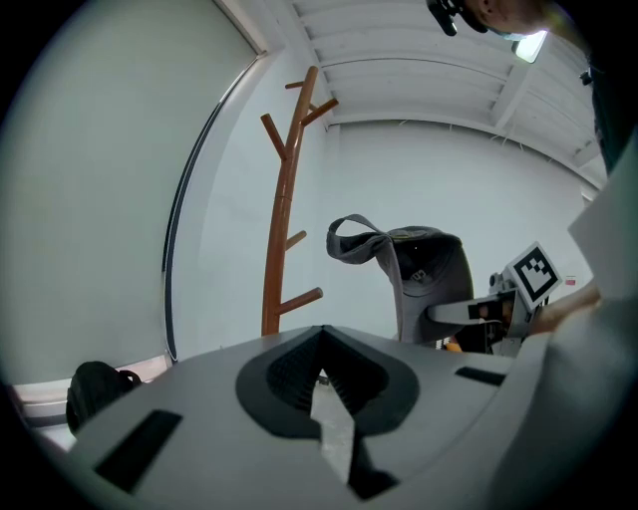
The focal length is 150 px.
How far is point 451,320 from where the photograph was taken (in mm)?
161

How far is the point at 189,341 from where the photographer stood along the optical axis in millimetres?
409

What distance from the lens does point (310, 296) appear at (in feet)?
0.730

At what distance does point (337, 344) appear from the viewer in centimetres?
8.5

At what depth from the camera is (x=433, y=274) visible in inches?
8.37

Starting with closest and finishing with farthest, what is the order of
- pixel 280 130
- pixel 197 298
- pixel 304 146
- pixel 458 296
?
1. pixel 458 296
2. pixel 197 298
3. pixel 280 130
4. pixel 304 146

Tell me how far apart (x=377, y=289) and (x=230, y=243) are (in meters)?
1.077

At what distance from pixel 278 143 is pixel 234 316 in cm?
61.6

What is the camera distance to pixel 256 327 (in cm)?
66.8

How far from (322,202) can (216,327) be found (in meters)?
1.205

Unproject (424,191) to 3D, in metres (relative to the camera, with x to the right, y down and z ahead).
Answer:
(0.895, -0.548, 1.088)

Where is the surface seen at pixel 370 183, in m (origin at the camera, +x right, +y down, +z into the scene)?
(0.447, -0.639, 1.231)

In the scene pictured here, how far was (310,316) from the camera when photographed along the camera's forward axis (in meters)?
1.283

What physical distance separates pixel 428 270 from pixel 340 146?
62.37 inches

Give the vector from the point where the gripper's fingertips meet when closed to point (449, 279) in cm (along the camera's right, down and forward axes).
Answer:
(19.1, -1.6, 7.9)

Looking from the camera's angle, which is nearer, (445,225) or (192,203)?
(192,203)

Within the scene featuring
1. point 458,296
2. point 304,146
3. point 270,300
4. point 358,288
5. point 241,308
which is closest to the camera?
point 458,296

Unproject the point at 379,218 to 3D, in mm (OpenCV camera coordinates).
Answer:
(496, -308, 1195)

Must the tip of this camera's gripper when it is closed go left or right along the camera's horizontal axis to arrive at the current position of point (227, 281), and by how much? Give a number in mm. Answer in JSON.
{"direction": "left", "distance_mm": 357}

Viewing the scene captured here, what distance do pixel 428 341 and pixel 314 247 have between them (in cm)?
113.5

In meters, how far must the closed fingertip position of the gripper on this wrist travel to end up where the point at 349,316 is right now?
1.217

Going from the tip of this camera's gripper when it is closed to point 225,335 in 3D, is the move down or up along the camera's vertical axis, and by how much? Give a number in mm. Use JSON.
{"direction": "down", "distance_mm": 266}

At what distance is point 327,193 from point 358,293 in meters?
0.916

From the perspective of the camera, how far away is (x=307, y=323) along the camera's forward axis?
1.231m

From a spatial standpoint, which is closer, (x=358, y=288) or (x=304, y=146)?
(x=304, y=146)

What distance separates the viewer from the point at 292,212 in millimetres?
912
